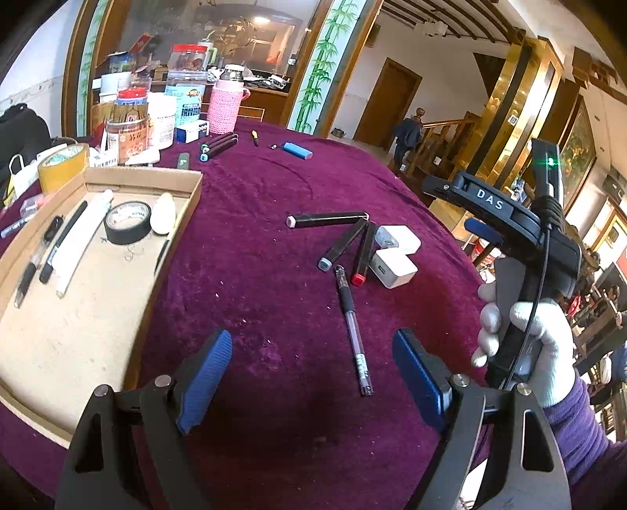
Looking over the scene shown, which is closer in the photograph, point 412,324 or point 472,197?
point 472,197

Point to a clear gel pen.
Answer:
(353,329)

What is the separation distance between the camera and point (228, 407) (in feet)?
0.446

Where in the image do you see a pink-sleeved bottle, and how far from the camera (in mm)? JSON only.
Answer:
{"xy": [224, 105], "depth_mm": 449}

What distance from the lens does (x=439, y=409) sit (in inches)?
2.43

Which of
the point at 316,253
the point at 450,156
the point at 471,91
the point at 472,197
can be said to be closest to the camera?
the point at 472,197

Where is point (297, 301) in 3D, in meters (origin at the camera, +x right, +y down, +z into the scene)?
(-0.014, 0.035, 0.224)

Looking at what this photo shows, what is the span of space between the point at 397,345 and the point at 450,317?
0.225m

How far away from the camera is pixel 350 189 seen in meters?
0.474

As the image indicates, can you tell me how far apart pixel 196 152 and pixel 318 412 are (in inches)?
18.37

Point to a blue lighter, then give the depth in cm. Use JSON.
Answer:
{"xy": [297, 150], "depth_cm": 52.4}

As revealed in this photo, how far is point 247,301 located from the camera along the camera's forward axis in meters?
0.207

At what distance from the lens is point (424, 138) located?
2731mm

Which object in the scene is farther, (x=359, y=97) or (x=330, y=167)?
(x=359, y=97)

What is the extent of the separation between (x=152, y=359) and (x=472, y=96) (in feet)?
19.919

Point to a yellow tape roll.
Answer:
[63, 167]

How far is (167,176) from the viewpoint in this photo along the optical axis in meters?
0.250

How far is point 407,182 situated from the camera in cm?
286.1

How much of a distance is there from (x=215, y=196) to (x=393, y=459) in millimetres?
361

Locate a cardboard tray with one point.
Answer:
(70,321)

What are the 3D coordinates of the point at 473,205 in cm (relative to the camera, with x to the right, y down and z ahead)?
(11.7, -4.3, 14.3)

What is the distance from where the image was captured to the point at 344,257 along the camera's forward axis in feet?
0.968
